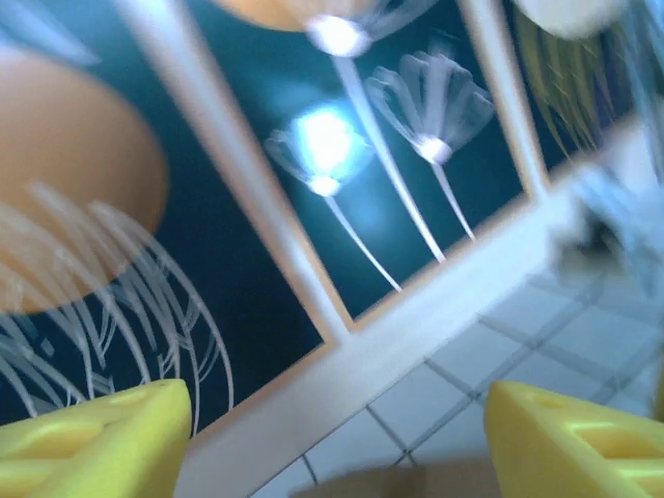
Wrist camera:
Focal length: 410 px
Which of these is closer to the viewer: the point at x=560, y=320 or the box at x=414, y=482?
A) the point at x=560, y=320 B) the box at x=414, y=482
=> B
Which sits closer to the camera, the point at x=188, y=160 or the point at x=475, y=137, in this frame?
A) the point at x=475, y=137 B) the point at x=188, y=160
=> B
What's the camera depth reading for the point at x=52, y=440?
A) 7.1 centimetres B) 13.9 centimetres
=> A
